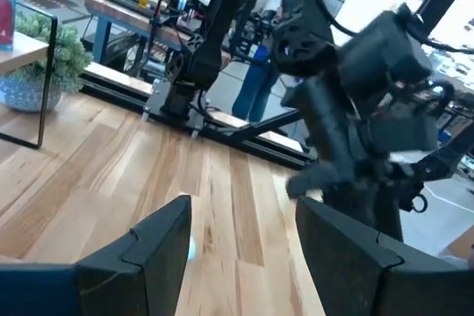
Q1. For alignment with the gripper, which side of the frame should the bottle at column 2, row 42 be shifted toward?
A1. right

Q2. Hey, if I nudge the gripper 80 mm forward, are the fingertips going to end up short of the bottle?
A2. Yes

